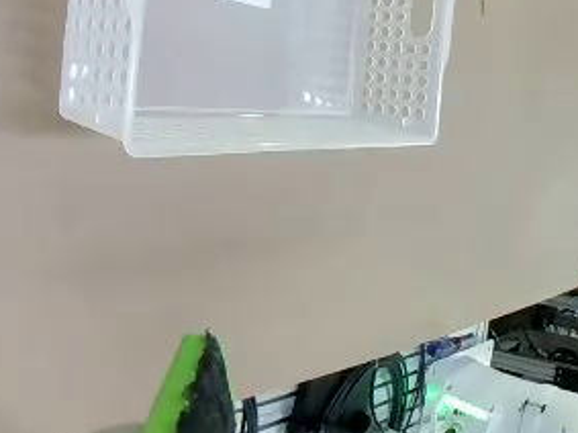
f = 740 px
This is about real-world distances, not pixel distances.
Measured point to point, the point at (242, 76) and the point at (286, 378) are 23.3cm apart.
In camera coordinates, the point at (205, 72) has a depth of 44.8cm.
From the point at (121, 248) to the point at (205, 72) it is 11.8cm.
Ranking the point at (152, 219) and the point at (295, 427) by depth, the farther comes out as the point at (295, 427).
